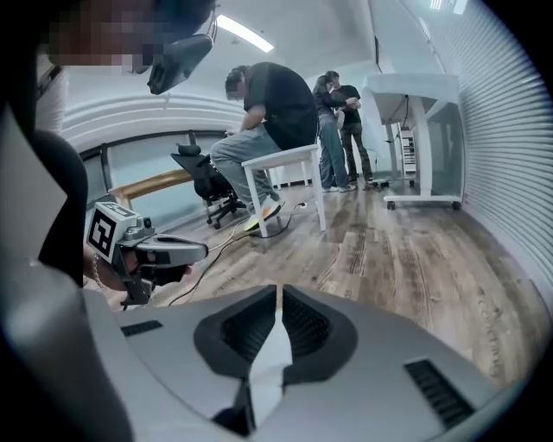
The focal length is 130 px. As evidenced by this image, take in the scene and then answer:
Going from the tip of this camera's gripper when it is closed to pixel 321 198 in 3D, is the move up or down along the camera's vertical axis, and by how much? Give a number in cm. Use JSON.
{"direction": "up", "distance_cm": 17.5}

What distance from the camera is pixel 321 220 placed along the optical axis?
26.21 inches

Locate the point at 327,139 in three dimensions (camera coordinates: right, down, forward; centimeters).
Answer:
(53.8, -89.6, 122.4)

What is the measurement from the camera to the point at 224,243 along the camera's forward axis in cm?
80.3

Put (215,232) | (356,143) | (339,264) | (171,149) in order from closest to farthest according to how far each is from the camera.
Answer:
(339,264), (215,232), (356,143), (171,149)

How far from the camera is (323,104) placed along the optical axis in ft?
3.724

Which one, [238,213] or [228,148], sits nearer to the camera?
[228,148]

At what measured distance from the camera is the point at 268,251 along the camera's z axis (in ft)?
1.982

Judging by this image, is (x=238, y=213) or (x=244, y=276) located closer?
(x=244, y=276)

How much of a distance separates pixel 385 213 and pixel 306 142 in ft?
2.070

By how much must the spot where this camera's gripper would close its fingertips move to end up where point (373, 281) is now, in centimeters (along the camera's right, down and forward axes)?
(27.8, 11.5, 19.9)

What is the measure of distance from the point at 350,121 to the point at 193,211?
309.5cm

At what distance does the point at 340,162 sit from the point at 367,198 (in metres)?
0.533

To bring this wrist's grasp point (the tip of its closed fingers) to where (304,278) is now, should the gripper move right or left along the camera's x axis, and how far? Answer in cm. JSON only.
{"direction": "right", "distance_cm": 9.3}

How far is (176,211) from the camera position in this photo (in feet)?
7.000

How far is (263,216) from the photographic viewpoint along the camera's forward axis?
737mm

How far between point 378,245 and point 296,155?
564 mm

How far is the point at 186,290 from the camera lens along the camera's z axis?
43.3 centimetres

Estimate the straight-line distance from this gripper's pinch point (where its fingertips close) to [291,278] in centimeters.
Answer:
33.6

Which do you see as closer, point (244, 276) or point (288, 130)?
point (244, 276)

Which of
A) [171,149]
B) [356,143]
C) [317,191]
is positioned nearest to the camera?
[317,191]

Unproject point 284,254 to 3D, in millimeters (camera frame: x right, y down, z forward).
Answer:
(30, 136, 554)

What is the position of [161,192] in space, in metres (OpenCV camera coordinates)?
(-2.108, -0.554, 1.886)

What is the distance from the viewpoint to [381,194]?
104.3 cm

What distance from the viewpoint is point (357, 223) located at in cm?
65.6

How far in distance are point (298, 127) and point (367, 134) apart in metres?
0.962

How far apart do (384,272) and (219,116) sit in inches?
139.14
